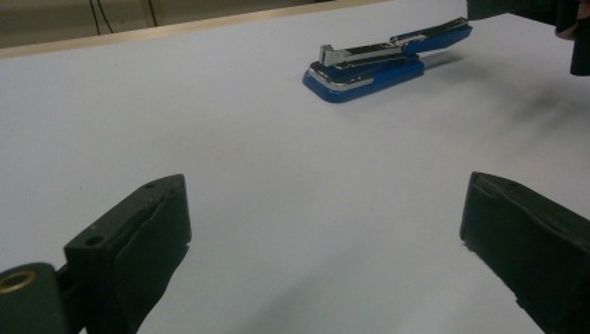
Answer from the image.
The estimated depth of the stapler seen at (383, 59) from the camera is 30.0 centimetres.
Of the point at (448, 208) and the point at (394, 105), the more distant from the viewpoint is the point at (394, 105).
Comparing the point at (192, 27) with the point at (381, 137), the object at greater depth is the point at (192, 27).
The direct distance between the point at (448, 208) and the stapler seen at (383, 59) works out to 17.1 centimetres.
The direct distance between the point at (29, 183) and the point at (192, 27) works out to 34.8 centimetres.
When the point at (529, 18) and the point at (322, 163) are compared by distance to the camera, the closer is the point at (322, 163).
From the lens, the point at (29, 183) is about 19.1 centimetres away.
